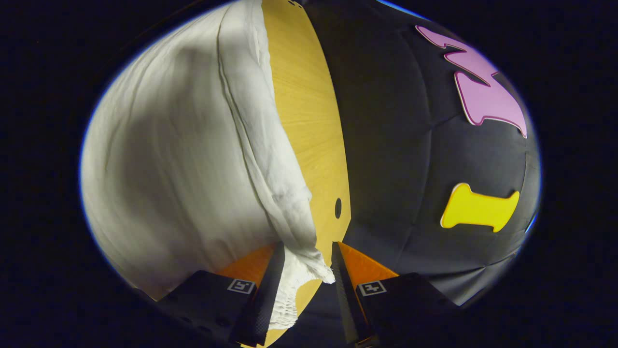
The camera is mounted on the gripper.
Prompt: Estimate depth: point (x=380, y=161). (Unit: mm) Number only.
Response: 462

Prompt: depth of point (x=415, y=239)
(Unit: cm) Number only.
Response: 44.6

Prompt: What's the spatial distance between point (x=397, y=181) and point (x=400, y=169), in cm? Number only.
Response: 5.0

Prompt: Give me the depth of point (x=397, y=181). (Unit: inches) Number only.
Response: 17.6

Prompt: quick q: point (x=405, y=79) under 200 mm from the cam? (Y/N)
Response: N

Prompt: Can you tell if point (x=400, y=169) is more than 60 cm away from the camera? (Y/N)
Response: N

